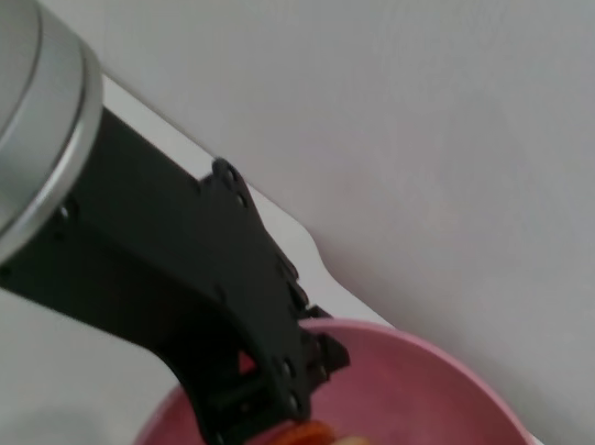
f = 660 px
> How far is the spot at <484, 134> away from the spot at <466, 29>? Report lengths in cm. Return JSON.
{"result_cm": 5.7}
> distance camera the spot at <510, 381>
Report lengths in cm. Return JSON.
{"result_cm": 42.5}
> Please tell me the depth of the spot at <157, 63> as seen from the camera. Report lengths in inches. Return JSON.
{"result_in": 21.2}
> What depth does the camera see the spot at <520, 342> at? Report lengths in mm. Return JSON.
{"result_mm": 407}
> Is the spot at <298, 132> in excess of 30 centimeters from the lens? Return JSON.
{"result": true}
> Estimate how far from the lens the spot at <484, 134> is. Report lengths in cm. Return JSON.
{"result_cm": 36.7}
